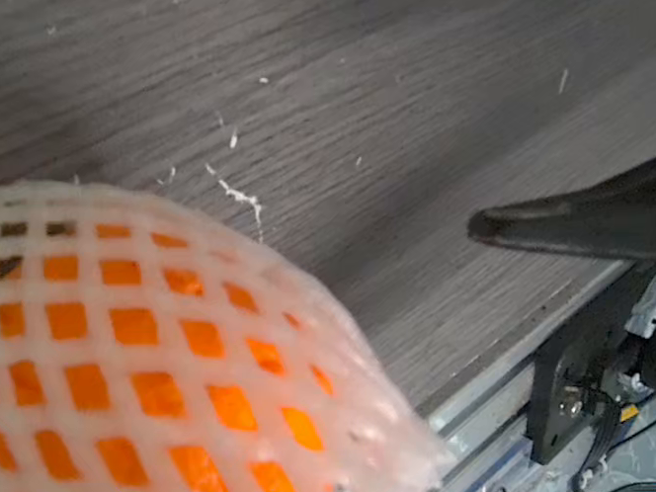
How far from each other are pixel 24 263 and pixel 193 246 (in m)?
0.026

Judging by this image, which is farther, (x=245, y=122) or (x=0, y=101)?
(x=245, y=122)

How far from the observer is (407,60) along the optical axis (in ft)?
0.676

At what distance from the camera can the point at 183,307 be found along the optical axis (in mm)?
92

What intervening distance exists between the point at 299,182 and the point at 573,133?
154mm

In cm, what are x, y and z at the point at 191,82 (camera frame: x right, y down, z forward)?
(-3.1, -3.4, 14.8)

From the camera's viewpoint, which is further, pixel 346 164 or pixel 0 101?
pixel 346 164

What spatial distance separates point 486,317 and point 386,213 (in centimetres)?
9.4

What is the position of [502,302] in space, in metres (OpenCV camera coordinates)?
(0.067, 0.024, 0.303)

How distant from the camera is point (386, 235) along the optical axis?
0.738 ft

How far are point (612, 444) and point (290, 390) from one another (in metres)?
0.405

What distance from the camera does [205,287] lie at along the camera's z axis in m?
0.096

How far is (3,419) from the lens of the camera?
0.263ft

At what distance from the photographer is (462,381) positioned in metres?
0.298

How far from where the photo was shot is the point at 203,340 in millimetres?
91

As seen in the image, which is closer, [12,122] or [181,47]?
[12,122]

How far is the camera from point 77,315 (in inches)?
3.44

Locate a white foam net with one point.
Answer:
[128, 451]
